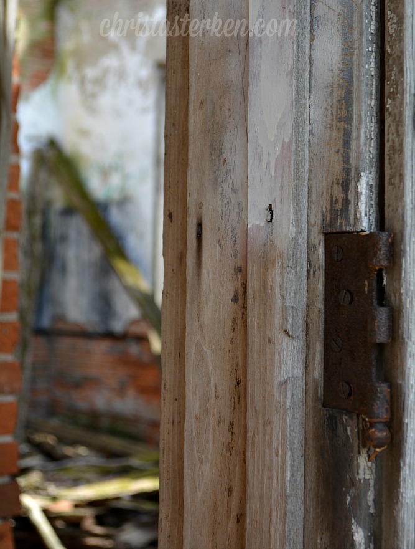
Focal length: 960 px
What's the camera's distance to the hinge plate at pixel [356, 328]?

About 56.7cm from the camera.

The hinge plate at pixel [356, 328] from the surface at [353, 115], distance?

It comes to 12.7cm.

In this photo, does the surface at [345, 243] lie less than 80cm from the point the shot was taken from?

Yep.

